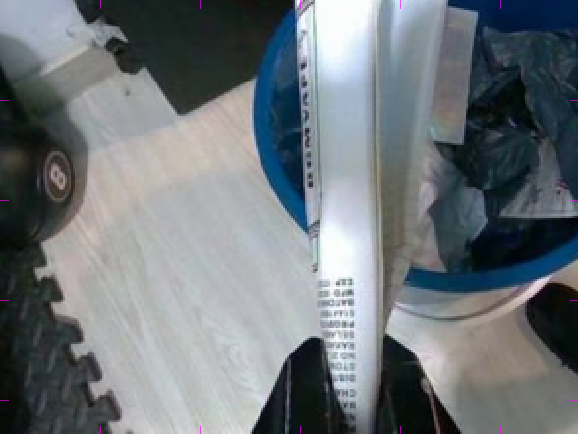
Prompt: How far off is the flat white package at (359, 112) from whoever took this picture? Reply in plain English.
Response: The camera sees the flat white package at (359, 112) at a depth of 8.0 centimetres.

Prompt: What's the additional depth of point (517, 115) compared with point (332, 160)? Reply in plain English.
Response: With point (332, 160) set to zero depth, point (517, 115) sits at 49.1 centimetres.

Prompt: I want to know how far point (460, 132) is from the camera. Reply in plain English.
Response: In camera coordinates, point (460, 132) has a depth of 51.0 centimetres.

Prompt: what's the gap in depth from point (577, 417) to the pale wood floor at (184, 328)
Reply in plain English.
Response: The pale wood floor at (184, 328) is farther from the camera than point (577, 417) by 9.8 centimetres.

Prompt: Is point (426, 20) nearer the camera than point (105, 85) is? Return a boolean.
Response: True

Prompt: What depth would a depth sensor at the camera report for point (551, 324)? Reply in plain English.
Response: Point (551, 324) sits 65.5 centimetres from the camera.

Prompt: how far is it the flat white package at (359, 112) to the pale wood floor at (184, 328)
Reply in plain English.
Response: The flat white package at (359, 112) and the pale wood floor at (184, 328) sit about 69.0 centimetres from each other.

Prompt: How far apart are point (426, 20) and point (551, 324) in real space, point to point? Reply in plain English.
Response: The real-world distance between point (426, 20) and point (551, 324) is approximately 64.4 centimetres.

